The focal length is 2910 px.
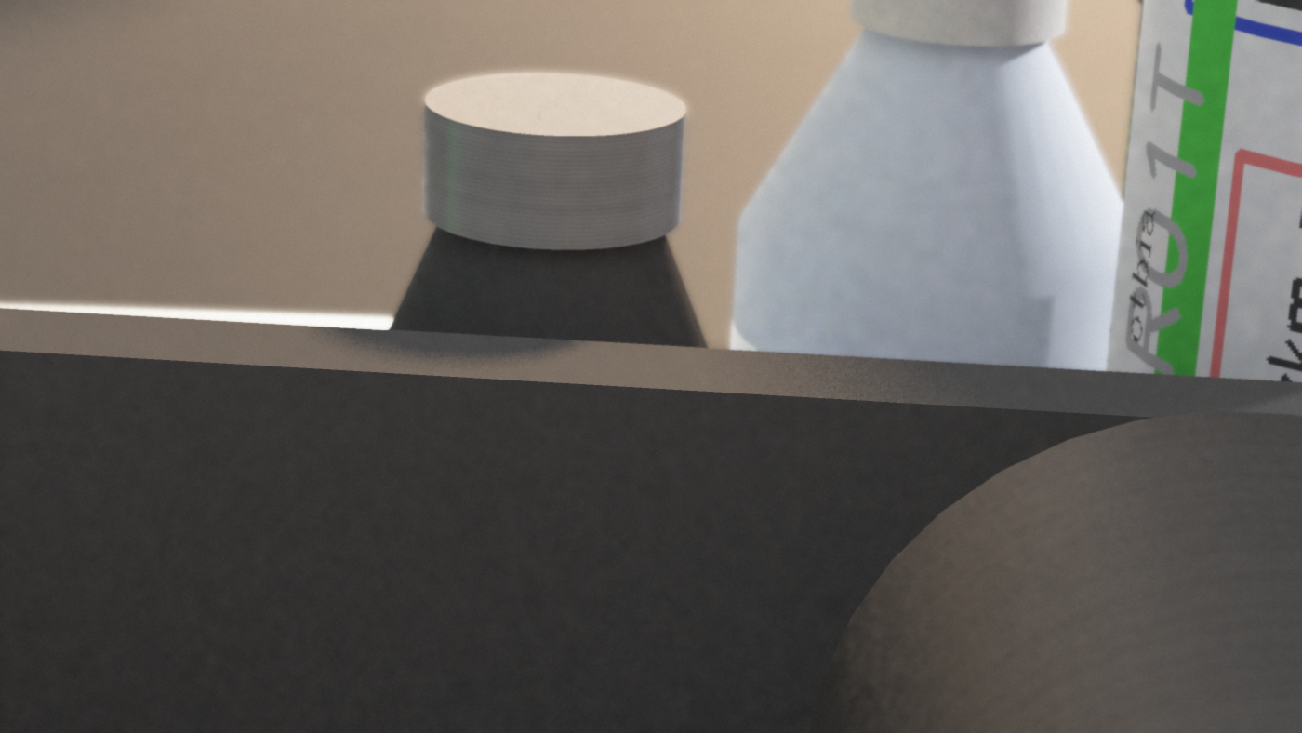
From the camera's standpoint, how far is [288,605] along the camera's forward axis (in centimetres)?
29.6

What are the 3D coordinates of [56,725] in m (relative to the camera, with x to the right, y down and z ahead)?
(-0.062, 0.037, 0.302)

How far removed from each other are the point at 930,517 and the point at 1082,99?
2.161 feet

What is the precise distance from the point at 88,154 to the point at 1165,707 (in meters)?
0.646

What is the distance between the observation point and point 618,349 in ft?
0.976

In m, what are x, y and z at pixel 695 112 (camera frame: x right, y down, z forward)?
(0.014, -0.078, 0.892)

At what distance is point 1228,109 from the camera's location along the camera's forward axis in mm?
337

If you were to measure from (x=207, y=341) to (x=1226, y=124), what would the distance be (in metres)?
0.122

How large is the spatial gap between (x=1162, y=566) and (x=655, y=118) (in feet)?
0.408

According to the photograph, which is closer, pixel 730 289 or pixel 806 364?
pixel 806 364

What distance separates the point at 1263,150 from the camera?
13.14 inches

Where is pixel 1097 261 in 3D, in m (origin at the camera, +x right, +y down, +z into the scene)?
(0.061, -0.014, 0.397)

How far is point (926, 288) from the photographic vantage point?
0.389m

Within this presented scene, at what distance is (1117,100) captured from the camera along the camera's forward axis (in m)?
0.931

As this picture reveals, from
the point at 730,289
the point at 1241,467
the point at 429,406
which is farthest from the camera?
the point at 730,289

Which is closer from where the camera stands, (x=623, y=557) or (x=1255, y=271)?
(x=623, y=557)

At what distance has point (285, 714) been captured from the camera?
11.81 inches

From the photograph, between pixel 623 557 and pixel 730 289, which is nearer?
pixel 623 557

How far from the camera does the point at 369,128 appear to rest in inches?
33.63

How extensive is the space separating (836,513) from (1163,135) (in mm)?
84

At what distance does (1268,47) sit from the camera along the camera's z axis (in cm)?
33.1

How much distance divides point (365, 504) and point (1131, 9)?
81.7cm

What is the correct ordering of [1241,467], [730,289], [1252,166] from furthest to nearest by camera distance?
[730,289], [1252,166], [1241,467]
